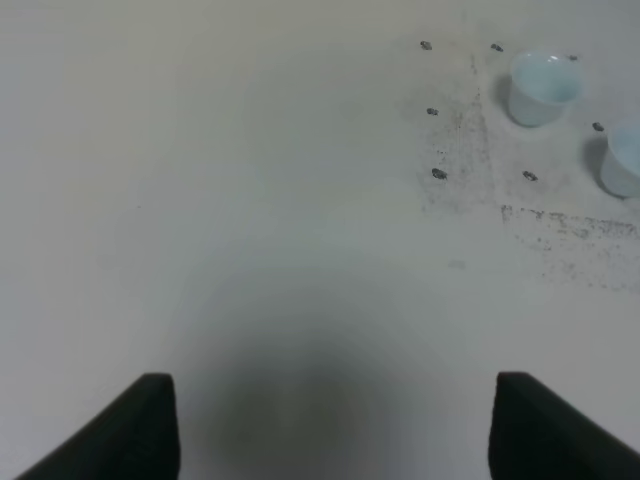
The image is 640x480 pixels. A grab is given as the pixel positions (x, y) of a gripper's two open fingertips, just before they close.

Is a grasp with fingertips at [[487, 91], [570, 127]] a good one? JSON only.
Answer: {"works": true}

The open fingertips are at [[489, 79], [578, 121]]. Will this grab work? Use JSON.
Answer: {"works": true}

